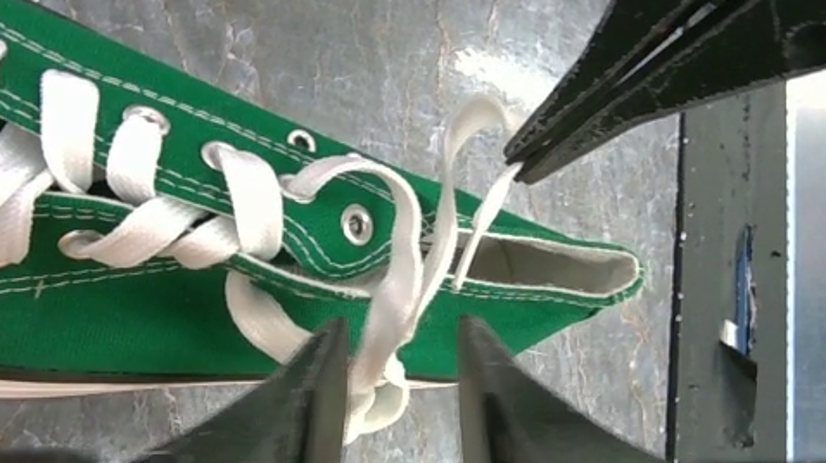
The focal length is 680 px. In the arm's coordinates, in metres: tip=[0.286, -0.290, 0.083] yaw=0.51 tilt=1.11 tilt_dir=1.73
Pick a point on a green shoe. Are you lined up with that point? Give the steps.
Green shoe: at (78, 220)
Where the gripper would land if it went straight down: (401, 334)
Gap right in the picture ≈ -0.063 m
Gap up in the picture ≈ 0.023 m
Picture right, in the arm's axes = (cos(yaw), sin(yaw)) = (cos(0.51), sin(0.51)) = (0.873, 0.488)
Picture up, in the arm's axes = (-sin(yaw), cos(yaw)) = (-0.488, 0.873)
Move = gap right × picture right + gap up × picture up = -0.063 × (0.873, 0.488) + 0.023 × (-0.488, 0.873) = (-0.066, -0.011) m
Goal = tip + move = (0.286, -0.290) + (-0.066, -0.011) = (0.220, -0.301) m
Distance to move = √((-0.066)² + (-0.011)²) = 0.067 m
Lined up (within 0.02 m)? 0.067 ≥ 0.02, so no
